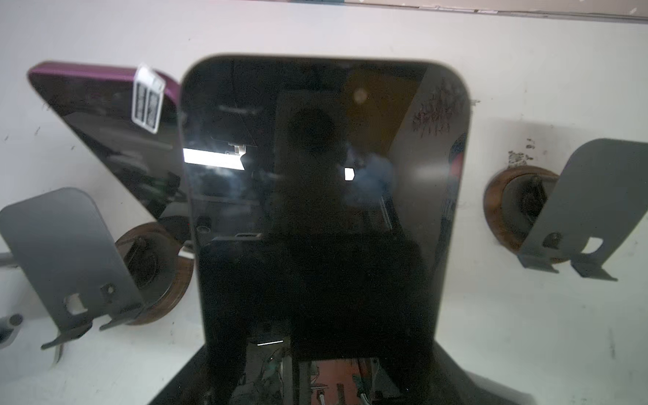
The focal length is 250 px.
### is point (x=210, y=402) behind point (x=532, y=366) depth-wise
Nope

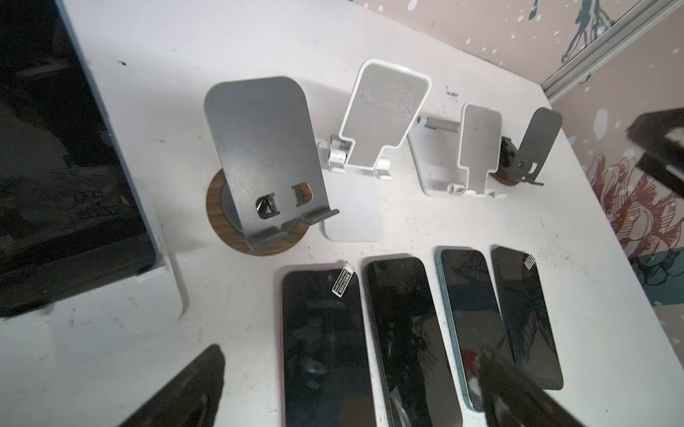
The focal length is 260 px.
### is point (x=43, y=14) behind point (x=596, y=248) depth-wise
Nope

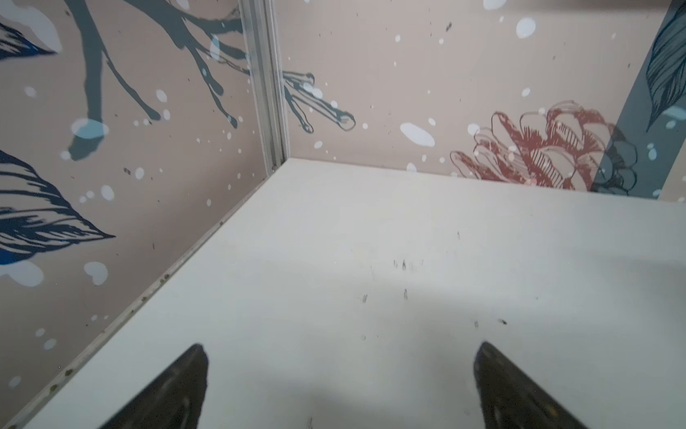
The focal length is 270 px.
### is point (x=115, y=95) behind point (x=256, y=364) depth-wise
Yep

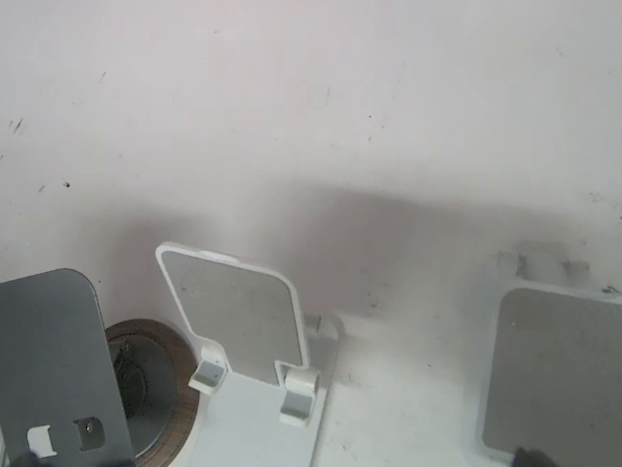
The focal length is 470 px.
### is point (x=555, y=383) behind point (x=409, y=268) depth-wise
Nope

